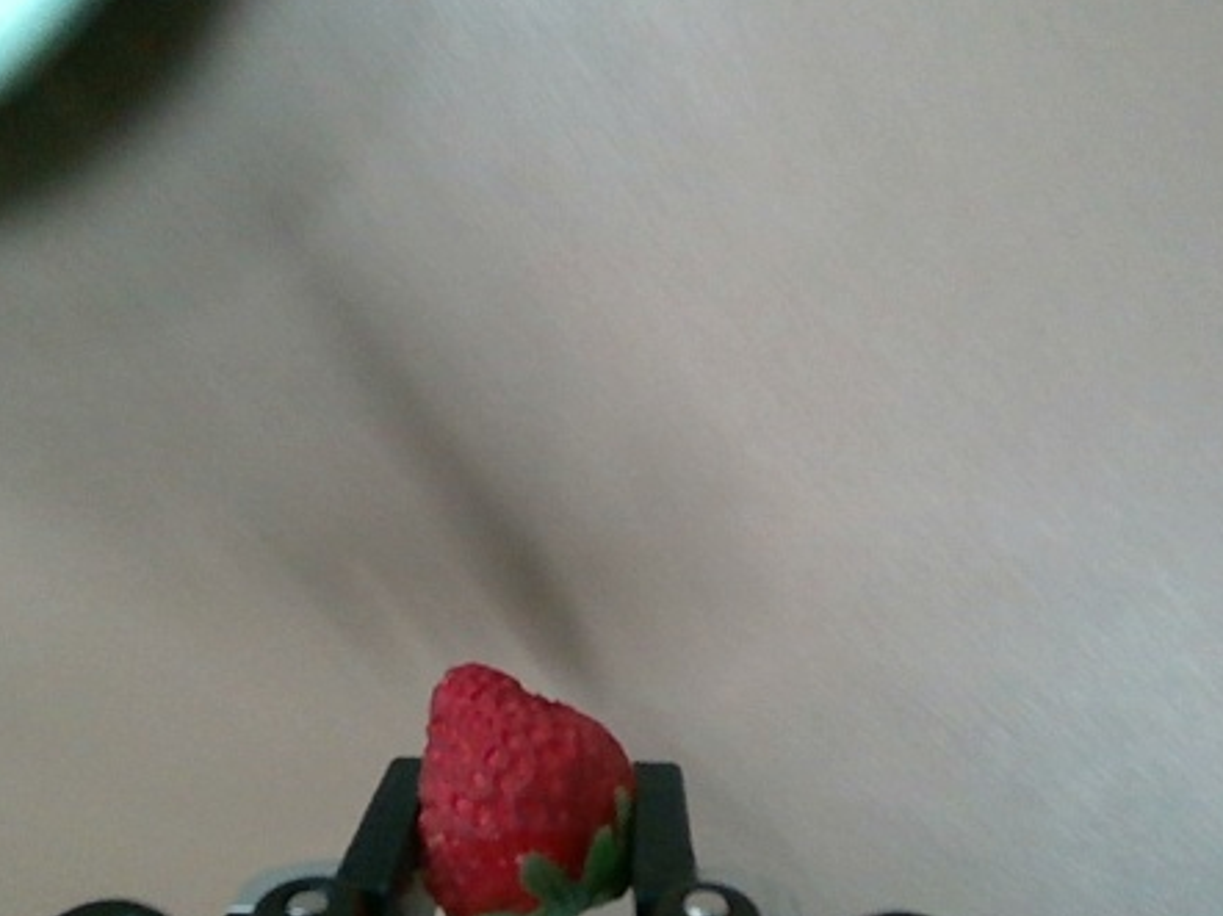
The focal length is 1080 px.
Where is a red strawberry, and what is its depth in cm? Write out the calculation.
Location: (527, 781)
Edges: (421, 799), (626, 815)
Span in pixels = sqrt((626 - 421)**2 + (815 - 799)**2) = 206 px
Actual span ~ 2.7 cm
Depth = focal length * actual span / span in pixels = 1080 * 2.7 / 206 = 14.2 cm
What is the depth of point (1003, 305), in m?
0.19
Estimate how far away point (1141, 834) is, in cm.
19.4
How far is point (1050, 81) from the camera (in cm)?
18.2
